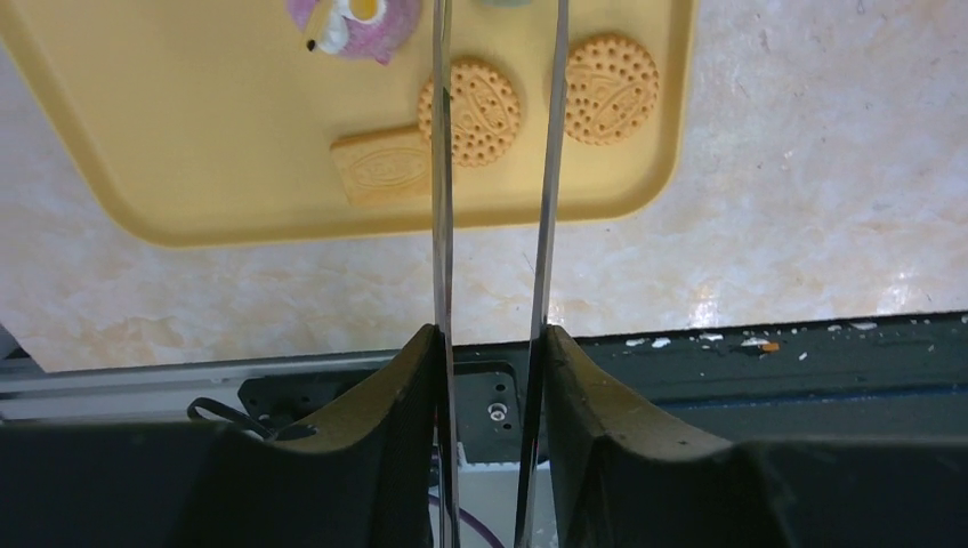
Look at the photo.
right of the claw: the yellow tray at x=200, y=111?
No
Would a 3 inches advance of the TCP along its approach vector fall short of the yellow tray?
Yes
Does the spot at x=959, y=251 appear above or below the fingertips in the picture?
Above
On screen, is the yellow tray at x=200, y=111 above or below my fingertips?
Above
